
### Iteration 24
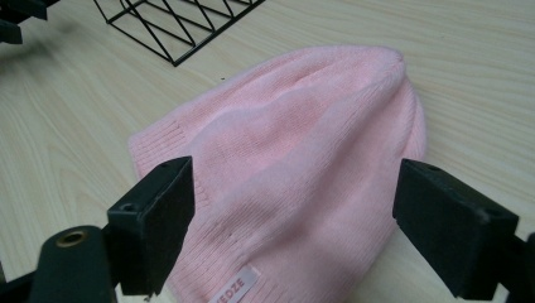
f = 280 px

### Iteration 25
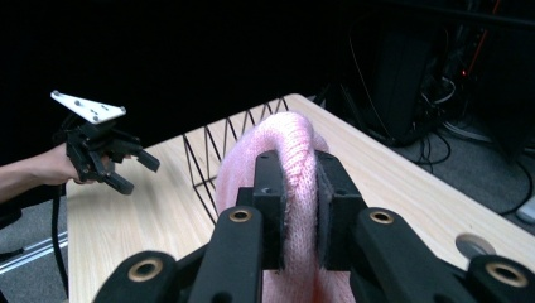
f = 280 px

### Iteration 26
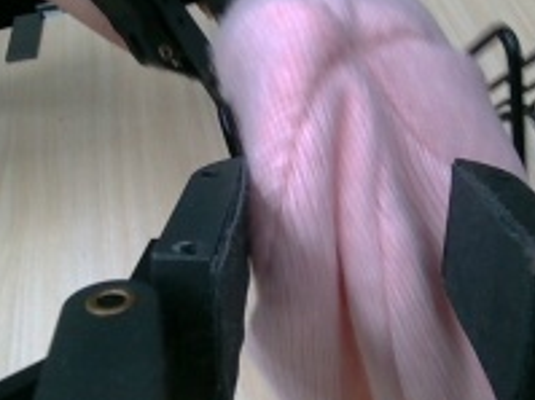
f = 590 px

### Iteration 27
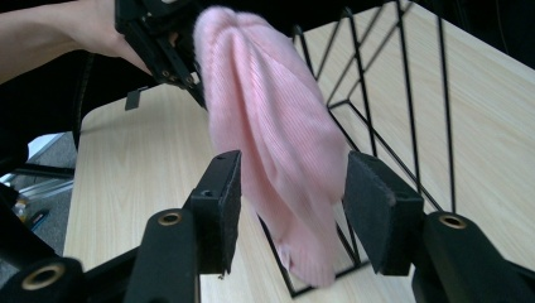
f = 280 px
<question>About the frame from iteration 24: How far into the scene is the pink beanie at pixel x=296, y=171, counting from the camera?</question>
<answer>Approx. 159mm</answer>
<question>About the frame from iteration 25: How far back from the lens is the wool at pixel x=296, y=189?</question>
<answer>Approx. 86mm</answer>
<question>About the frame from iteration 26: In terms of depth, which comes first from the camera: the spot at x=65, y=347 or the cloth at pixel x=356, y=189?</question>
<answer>The spot at x=65, y=347</answer>
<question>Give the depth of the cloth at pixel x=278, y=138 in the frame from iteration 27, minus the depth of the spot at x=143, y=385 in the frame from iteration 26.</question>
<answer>84mm</answer>
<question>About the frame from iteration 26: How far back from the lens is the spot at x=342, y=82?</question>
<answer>Approx. 119mm</answer>
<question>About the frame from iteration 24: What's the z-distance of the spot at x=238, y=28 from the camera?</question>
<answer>Approx. 326mm</answer>
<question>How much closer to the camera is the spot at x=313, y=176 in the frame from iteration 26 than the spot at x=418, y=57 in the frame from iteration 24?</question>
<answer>127mm</answer>
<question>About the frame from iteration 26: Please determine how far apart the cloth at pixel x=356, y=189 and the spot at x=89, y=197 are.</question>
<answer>Approx. 251mm</answer>
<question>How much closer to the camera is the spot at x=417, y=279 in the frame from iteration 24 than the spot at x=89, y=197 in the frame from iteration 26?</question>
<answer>188mm</answer>
